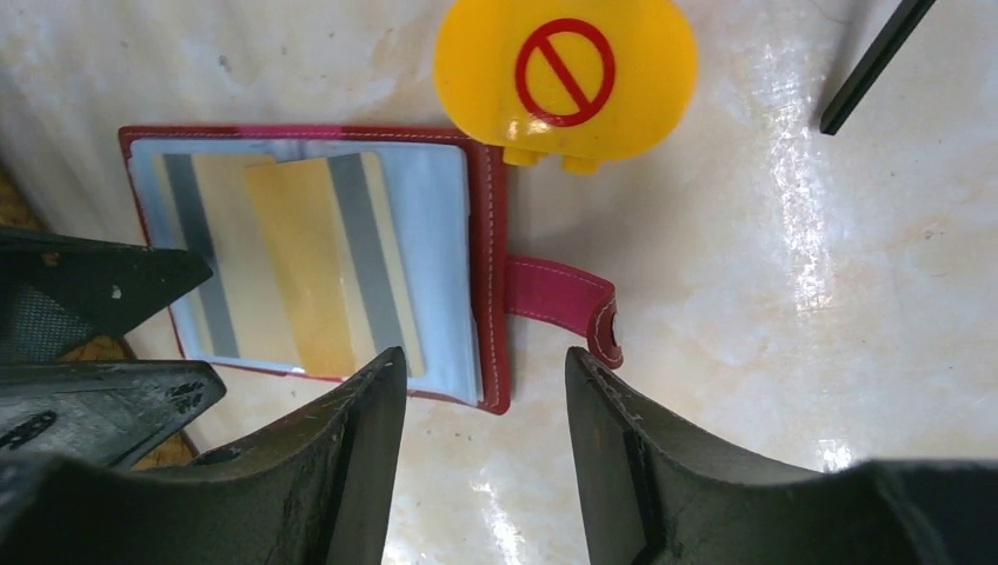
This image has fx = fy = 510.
Operator: Looking at this frame, how far are the fingertips from the red sign at 559,26 (centimeters)?
Robot: 8.8 centimetres.
